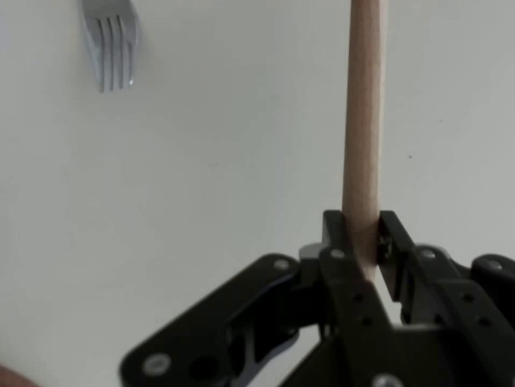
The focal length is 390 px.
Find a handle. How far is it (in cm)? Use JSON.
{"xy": [363, 124], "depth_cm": 14.5}
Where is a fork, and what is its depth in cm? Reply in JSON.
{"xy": [112, 51], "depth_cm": 20.1}
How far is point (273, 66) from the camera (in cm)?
20.0
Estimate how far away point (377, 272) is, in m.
0.155
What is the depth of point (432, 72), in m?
0.196
